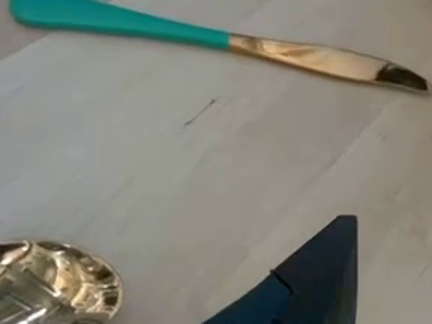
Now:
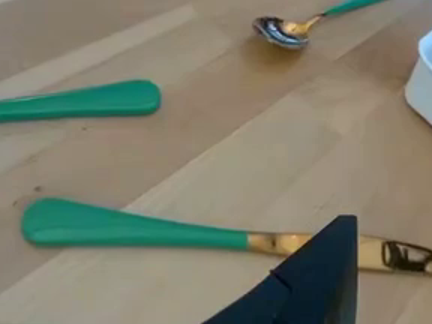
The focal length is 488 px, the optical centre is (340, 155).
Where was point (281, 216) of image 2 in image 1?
[262, 27]
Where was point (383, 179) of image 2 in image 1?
[364, 5]
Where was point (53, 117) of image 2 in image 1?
out of view
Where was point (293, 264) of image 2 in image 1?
on the gripper
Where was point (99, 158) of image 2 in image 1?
out of view
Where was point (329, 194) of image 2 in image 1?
[310, 12]
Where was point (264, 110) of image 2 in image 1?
out of view
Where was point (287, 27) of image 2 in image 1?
out of view
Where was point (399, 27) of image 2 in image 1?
out of view
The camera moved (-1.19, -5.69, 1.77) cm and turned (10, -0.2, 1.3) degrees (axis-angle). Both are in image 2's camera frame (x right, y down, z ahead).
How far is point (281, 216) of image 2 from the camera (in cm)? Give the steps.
In image 1: (262, 27)
Lens distortion: small
With the camera's turn undone = (262, 27) rotated by (-10, 0.2, -1.3) degrees = (264, 117)
Parallax in y = 117 - 216 = -99 px
Pixels from centre = 117 - 155 = -38 px
Depth = (focal length * move down - pixels from centre * move ahead) / parallax = (488 * (-5.69) - (-38) * 1.77) / (-99) = (-2776.72 - (-67.26)) / (-99) = -2709.46 / (-99) = 27.4 cm
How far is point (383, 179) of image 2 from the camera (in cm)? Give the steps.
In image 1: (364, 5)
Lens distortion: small
With the camera's turn undone = (364, 5) rotated by (-10, 0.2, -1.3) degrees = (362, 94)
Parallax in y = 94 - 179 = -85 px
Pixels from centre = 94 - 155 = -61 px
Depth = (focal length * move down - pixels from centre * move ahead) / parallax = (488 * (-5.69) - (-61) * 1.77) / (-85) = (-2776.72 - (-107.97)) / (-85) = -2668.75 / (-85) = 31.4 cm
